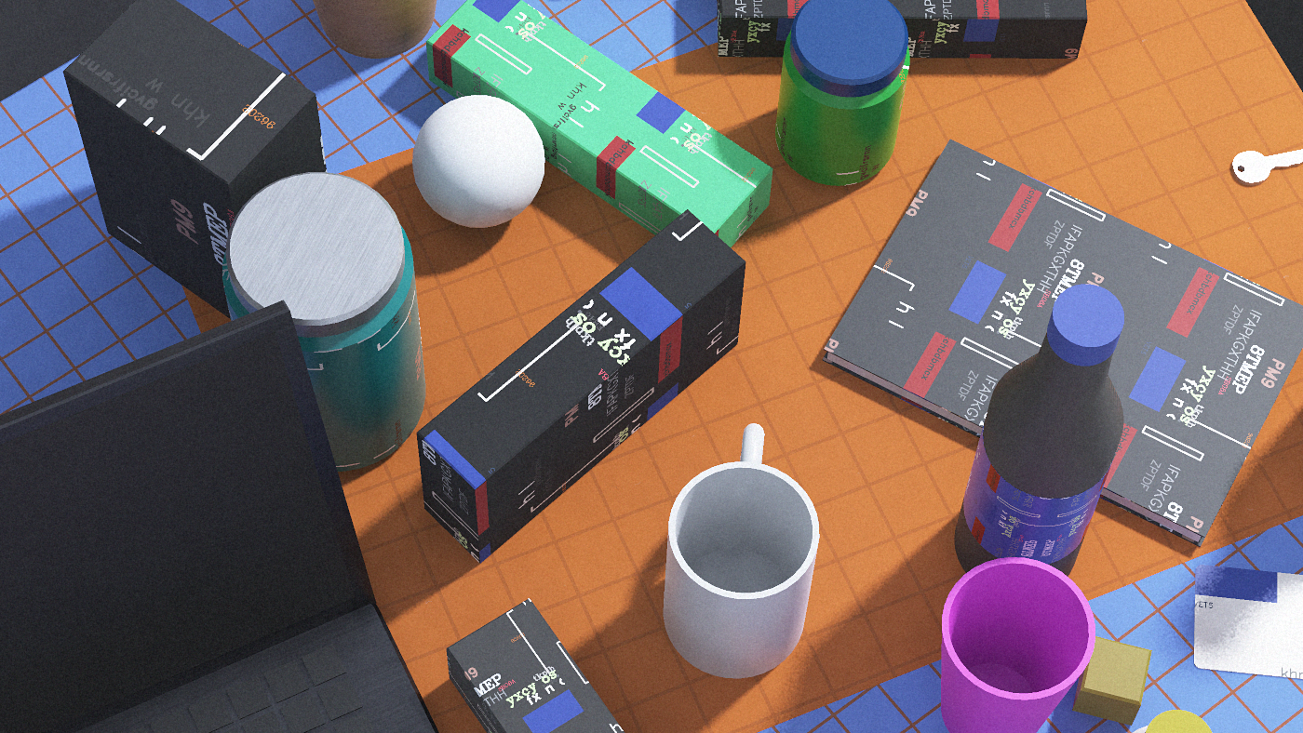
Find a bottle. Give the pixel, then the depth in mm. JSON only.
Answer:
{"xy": [1047, 441], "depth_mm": 1291}

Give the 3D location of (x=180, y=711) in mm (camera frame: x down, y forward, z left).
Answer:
(160, 1376, 219)

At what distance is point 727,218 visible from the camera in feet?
4.848

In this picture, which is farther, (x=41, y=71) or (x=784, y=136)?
(x=41, y=71)

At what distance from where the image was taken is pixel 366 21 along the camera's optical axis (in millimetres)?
1522

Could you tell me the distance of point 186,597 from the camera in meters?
1.348

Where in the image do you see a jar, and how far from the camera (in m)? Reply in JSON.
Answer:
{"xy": [337, 303], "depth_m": 1.321}

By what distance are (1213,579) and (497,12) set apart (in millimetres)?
463

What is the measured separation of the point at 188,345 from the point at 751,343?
33.5 cm

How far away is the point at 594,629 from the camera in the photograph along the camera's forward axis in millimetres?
1414

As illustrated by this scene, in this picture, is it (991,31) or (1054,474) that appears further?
(991,31)

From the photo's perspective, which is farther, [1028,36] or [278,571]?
[1028,36]

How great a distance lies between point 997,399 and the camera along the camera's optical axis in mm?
1313

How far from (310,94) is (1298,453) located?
20.29 inches

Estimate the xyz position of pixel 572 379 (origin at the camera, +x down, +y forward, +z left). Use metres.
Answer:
(0.006, 1.379, 0.037)

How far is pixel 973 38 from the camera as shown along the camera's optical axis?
1.552 m

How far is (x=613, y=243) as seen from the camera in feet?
4.962

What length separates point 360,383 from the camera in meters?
1.369

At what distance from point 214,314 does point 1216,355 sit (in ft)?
1.645
